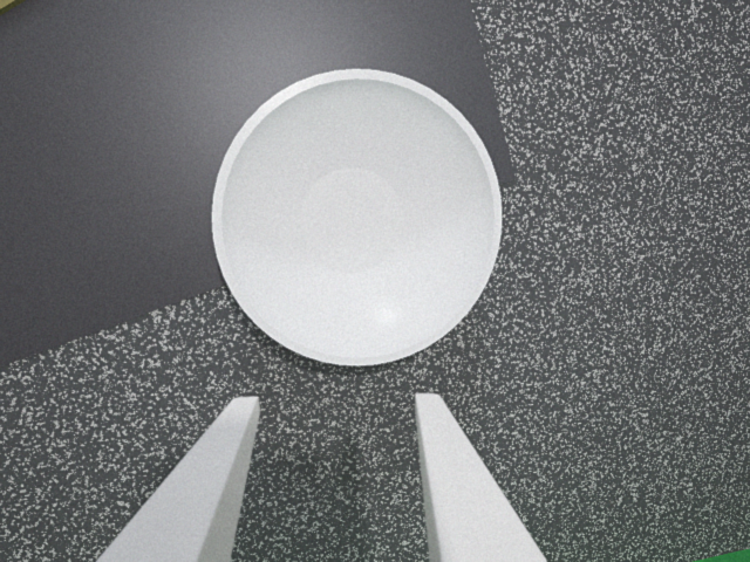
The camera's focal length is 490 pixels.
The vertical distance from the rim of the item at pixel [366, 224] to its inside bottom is 4.3 centimetres.
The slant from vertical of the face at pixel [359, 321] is 48°.
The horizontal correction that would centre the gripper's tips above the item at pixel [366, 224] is 5.5 centimetres.
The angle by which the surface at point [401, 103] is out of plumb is 35°.
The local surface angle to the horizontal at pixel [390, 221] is 0°.
